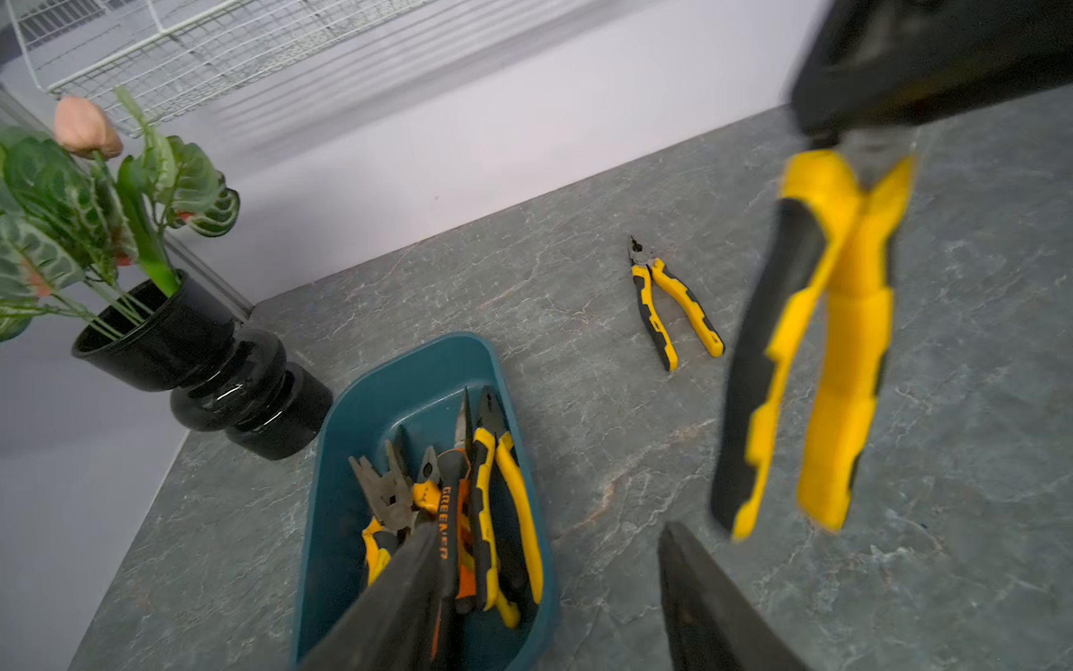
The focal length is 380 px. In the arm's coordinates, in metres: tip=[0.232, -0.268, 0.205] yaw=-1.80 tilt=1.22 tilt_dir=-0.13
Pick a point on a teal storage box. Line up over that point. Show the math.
Teal storage box: at (411, 392)
Where the gripper would land: (621, 635)
Error right in the picture ≈ -0.178 m
Error up in the picture ≈ 0.183 m
Picture right, in the arm's axes = (cos(yaw), sin(yaw)) = (cos(-1.80), sin(-1.80)) = (-0.227, -0.974)
Picture up, in the arm's axes = (-sin(yaw), cos(yaw)) = (0.974, -0.227)
Move = error right × picture right + error up × picture up = -0.178 × (-0.227, -0.974) + 0.183 × (0.974, -0.227) = (0.219, 0.132) m
New position = tip + move = (0.232, -0.268) + (0.219, 0.132) = (0.451, -0.136) m
Length of the move = √(0.219² + 0.132²) = 0.256 m
Lined up before the move (within 0.02 m)? 0.256 ≥ 0.02, so no
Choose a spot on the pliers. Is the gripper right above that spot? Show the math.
Pliers: at (650, 269)
Where the gripper would land: (621, 635)
Error right in the picture ≈ 0.074 m
Error up in the picture ≈ 0.286 m
Picture right, in the arm's axes = (cos(yaw), sin(yaw)) = (cos(-1.80), sin(-1.80)) = (-0.227, -0.974)
Picture up, in the arm's axes = (-sin(yaw), cos(yaw)) = (0.974, -0.227)
Move = error right × picture right + error up × picture up = 0.074 × (-0.227, -0.974) + 0.286 × (0.974, -0.227) = (0.262, -0.137) m
New position = tip + move = (0.232, -0.268) + (0.262, -0.137) = (0.494, -0.405) m
Length of the move = √(0.262² + (-0.137)²) = 0.296 m
Lined up (within 0.02 m)? 0.296 ≥ 0.02, so no
